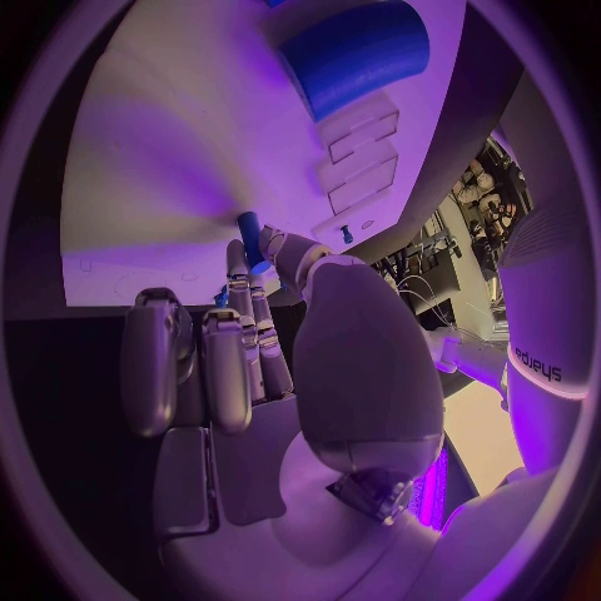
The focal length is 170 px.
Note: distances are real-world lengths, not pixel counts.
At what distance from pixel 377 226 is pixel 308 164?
0.696 feet

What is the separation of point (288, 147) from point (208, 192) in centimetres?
5.8

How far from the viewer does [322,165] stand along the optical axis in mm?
119

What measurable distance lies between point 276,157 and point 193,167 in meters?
0.053

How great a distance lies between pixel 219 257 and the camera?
170 mm

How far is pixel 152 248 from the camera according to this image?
0.340 ft

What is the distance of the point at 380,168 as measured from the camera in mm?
113

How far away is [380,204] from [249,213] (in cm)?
17.6

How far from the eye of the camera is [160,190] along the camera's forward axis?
0.073 m

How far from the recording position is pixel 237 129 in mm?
70

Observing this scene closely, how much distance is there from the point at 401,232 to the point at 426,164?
27.0 cm

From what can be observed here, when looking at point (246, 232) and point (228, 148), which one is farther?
point (246, 232)

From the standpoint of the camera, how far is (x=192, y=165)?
7.3cm

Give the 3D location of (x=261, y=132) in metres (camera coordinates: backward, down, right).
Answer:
(-0.078, -0.077, -0.020)

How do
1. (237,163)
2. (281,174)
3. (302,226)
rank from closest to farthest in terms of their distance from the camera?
1. (237,163)
2. (281,174)
3. (302,226)

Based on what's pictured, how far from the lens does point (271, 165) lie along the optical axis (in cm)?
10.2

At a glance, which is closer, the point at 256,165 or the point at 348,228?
the point at 256,165

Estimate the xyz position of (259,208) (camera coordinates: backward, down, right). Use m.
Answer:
(-0.135, -0.063, -0.031)

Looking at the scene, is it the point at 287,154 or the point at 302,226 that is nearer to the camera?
the point at 287,154

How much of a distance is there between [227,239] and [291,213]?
0.066 metres

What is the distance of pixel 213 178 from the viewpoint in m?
0.088

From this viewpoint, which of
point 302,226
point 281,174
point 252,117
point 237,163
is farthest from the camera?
point 302,226

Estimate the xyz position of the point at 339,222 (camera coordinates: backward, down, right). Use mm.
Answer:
(-201, -79, 56)
